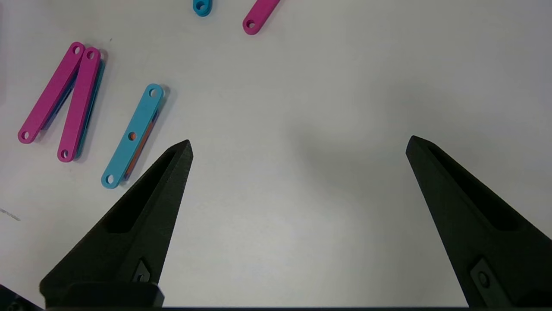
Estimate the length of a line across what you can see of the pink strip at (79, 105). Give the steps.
Actual size ≈ 12.7 cm
Edges: (65, 161), (94, 48)
Size in the image = √((94 − 65)² + (161 − 48)²) = 117 px
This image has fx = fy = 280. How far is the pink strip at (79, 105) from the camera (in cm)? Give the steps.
Distance from the camera = focal length × actual size / size in the image = 280 × 12.7 / 117 = 30.4 cm
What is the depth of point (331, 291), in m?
0.253
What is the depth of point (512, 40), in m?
0.251
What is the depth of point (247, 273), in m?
0.267
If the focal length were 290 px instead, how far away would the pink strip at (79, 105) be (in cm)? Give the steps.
Distance from the camera = focal length × actual size / size in the image = 290 × 12.7 / 117 = 31.5 cm
